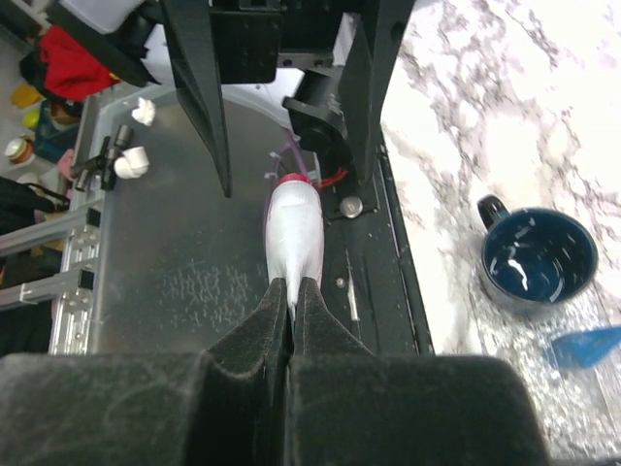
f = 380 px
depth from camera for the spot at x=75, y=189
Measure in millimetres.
Around 732 millimetres.

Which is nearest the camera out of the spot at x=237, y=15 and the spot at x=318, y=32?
That would be the spot at x=237, y=15.

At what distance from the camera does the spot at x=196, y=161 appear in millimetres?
Looks like 639 millimetres.

